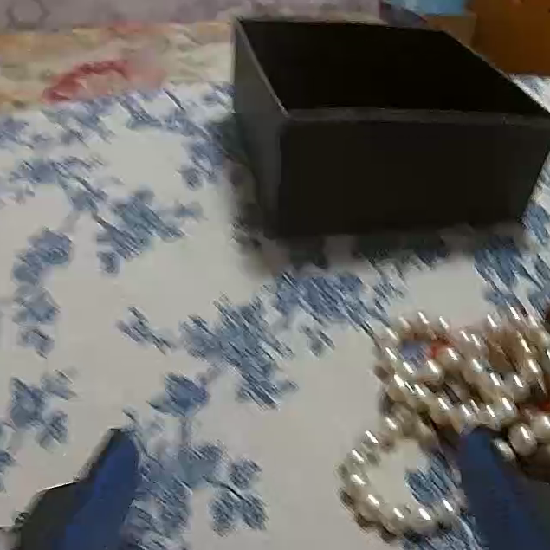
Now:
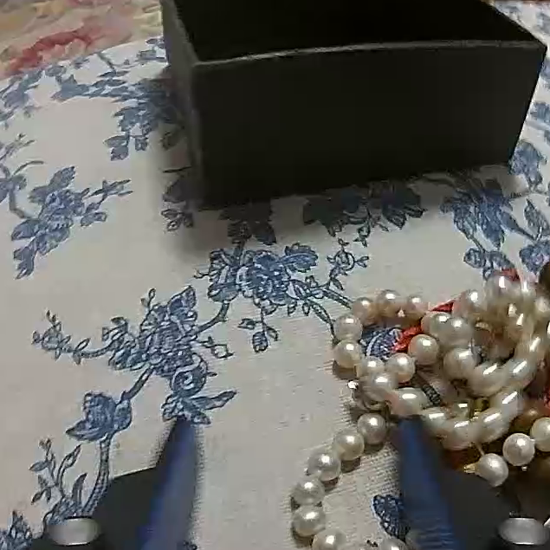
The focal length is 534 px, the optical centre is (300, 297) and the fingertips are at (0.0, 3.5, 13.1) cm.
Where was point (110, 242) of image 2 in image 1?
[187, 256]
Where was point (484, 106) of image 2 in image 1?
[505, 174]
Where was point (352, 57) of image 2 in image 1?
[409, 125]
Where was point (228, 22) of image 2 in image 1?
[300, 81]
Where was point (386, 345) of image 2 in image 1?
[419, 357]
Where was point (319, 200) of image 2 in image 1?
[364, 239]
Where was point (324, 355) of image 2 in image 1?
[369, 360]
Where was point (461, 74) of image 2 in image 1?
[489, 145]
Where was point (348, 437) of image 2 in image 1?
[391, 424]
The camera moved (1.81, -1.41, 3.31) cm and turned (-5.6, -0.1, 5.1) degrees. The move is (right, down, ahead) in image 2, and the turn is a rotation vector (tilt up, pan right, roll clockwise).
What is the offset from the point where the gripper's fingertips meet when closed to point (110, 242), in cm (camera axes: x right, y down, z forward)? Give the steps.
Same point in image 1: (187, 256)
Lens distortion: too large to triangulate
Depth ~ 17.3 cm
Right of the camera ~ -6.5 cm
Down from the camera ~ -1.8 cm
From the fingertips = (right, down, depth) - fingertips = (-6.5, -1.8, 17.3) - (0.0, 3.5, 13.1) = (-6.5, -5.3, 4.2) cm
Is that point where the fingertips would close? no
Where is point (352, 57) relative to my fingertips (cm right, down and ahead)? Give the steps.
Same point in image 1: (409, 125)
Lens distortion: significant, but it mostly cancels in the depth
With the camera's turn undone = (409, 125) rotated by (5.6, 0.1, -5.1) degrees = (395, 56)
Disparity in x = 395 - 352 = 43 px
Pixels from centre = 395 - 300 = 95 px
Depth = (focal length * move right - pixels from centre * move ahead) / disparity = (534 * 1.81 - 95 * 3.31) / 43 = (966.54 - 314.45) / 43 = 652.09 / 43 = 15.2 cm
Right of the camera ~ 1.6 cm
Down from the camera ~ -7.4 cm
From the fingertips = (right, down, depth) - fingertips = (1.6, -7.4, 15.2) - (0.0, 3.5, 13.1) = (1.6, -10.9, 2.1) cm
Is that point where the fingertips would close? no
